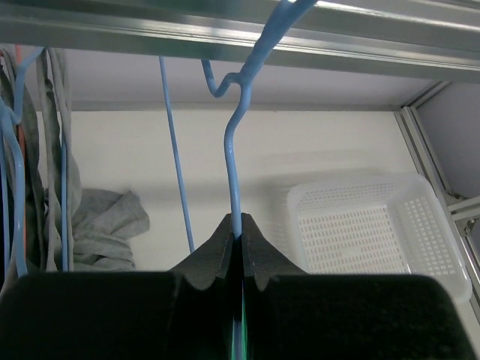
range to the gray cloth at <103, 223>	49.4 cm.
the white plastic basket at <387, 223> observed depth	68.2 cm.
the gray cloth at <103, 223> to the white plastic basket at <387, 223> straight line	60.3 cm.
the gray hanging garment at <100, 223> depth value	49.1 cm.
